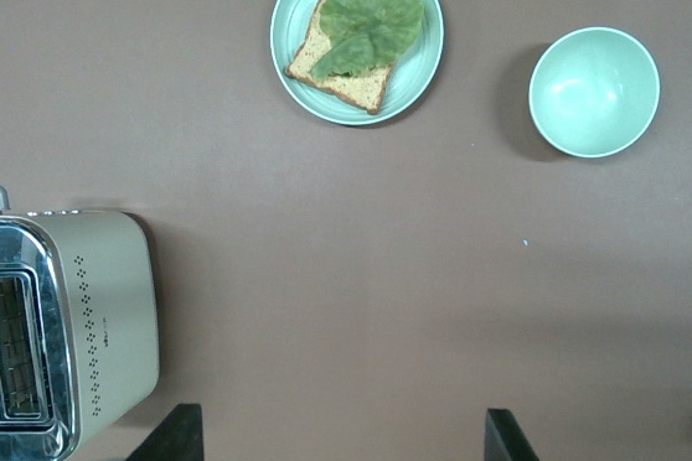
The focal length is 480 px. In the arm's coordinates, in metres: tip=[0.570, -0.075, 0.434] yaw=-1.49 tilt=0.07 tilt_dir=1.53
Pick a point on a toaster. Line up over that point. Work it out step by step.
Toaster: at (66, 337)
Where the gripper would land: (392, 275)
Error right in the image: about -0.305 m
Error up in the image: about -0.034 m
Image right, in the arm's axes = (cos(yaw), sin(yaw)) = (cos(-1.49), sin(-1.49)) = (0.081, -0.997)
Image up, in the arm's axes = (-sin(yaw), cos(yaw)) = (0.997, 0.081)
Move = error right * image right + error up * image up = -0.305 * (0.081, -0.997) + (-0.034) * (0.997, 0.081) = (-0.059, 0.301) m
New position = tip + move = (0.570, -0.075) + (-0.059, 0.301) = (0.511, 0.226) m
Distance to move = sqrt((-0.059)^2 + 0.301^2) = 0.307 m
Lined up already (within 0.02 m)? 0.307 >= 0.02, so no
